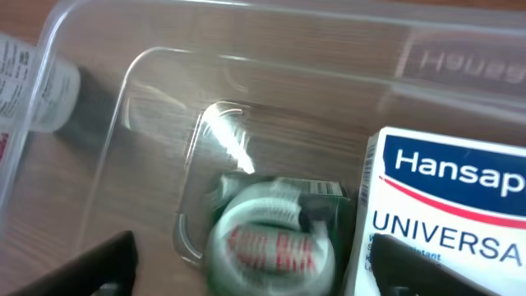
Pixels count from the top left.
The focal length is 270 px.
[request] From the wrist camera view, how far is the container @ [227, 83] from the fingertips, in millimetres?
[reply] 123 millimetres in a straight line.
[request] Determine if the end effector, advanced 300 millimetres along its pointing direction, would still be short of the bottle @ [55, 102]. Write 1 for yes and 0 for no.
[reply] 0
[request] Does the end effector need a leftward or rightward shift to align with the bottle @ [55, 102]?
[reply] The answer is left.
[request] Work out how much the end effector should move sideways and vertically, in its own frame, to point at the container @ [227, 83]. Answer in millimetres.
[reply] Go 24 millimetres left and 34 millimetres up.
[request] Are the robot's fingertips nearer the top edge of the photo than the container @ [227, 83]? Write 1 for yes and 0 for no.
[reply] 0.
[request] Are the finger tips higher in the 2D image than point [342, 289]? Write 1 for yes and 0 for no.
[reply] 1.
